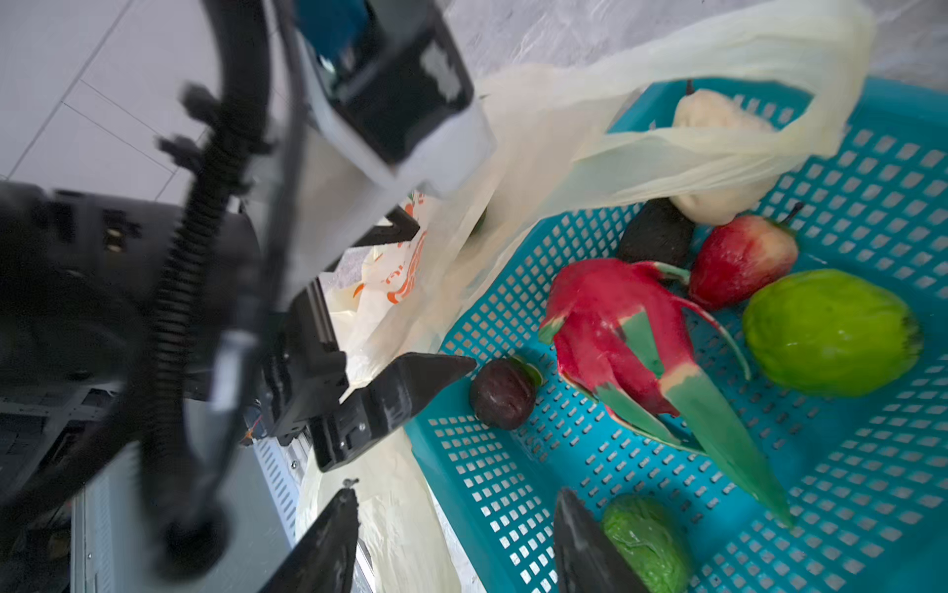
The z-distance from the camera to the green fruit at pixel (831, 332) is 18.6 centimetres.
The black rough-skinned fruit at pixel (501, 396) is positioned to the gripper's right.
For a straight-on approach to the small red fruit at pixel (748, 252), shift the end effector 20.5 centimetres right and 1.6 centimetres up.
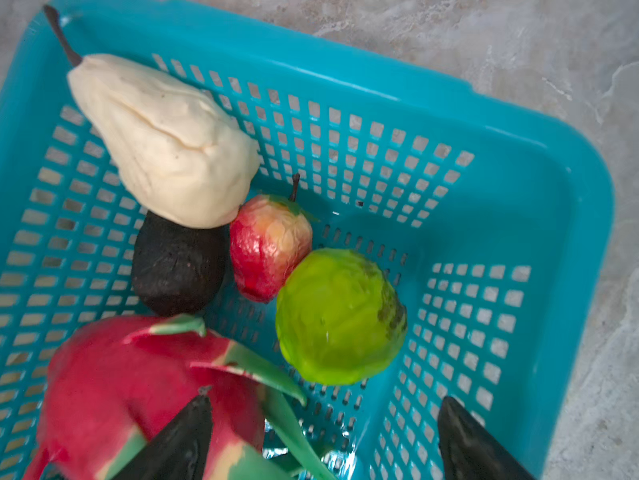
The z-distance from the camera to the dragon fruit at pixel (132, 367) is 13.3 centimetres.
The small red fruit at pixel (271, 231) is positioned to the gripper's left.
For a straight-on approach to the black rough-skinned fruit at pixel (180, 255), shift the end effector 9.3 centimetres left and 1.1 centimetres up.
